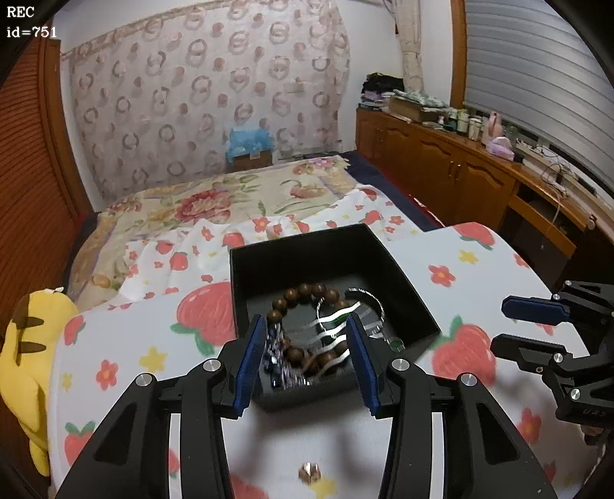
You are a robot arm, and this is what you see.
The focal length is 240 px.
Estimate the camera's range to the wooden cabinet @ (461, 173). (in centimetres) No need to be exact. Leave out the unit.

108

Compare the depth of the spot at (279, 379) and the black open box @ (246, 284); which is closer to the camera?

spot at (279, 379)

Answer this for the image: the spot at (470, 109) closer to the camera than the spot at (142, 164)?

Yes.

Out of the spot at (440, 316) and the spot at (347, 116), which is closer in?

spot at (440, 316)

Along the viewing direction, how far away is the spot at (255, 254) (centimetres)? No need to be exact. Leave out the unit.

20

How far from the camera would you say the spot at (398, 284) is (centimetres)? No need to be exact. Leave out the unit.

18

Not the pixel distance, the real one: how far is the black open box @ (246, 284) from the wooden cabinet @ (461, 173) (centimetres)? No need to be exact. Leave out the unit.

138

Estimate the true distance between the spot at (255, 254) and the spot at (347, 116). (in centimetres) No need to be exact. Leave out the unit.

212

